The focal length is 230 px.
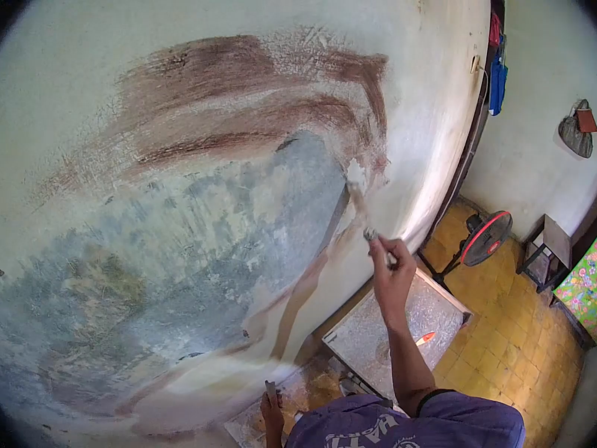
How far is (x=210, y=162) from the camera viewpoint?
199 millimetres

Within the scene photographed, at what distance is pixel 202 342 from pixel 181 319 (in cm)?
10.3

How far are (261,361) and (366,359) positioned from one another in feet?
1.28

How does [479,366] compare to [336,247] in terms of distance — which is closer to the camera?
[336,247]

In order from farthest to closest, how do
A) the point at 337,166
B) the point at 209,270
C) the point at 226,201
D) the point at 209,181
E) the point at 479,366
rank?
the point at 479,366, the point at 337,166, the point at 209,270, the point at 226,201, the point at 209,181

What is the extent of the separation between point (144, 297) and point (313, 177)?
0.27 metres

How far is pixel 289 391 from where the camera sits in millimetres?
1208

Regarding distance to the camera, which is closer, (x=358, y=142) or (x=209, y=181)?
(x=209, y=181)

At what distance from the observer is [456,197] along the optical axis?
80.87 inches

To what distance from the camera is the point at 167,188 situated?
181 millimetres

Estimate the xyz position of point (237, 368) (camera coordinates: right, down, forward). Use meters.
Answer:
(-0.183, 0.424, 0.563)

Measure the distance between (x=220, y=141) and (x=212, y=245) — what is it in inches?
4.88

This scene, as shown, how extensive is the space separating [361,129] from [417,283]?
84.3cm

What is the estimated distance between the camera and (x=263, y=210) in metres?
0.29

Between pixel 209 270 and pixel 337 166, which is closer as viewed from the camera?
pixel 209 270

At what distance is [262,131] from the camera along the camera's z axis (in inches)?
8.54

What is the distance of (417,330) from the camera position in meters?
0.78

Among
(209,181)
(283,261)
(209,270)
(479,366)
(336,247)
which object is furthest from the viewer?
(479,366)

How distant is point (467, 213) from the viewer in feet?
6.37

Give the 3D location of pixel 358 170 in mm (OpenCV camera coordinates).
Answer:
(106, -95, 387)

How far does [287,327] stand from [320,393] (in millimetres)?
991

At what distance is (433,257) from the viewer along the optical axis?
171.1 cm

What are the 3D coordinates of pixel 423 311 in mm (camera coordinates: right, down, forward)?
(533, 376, 822)
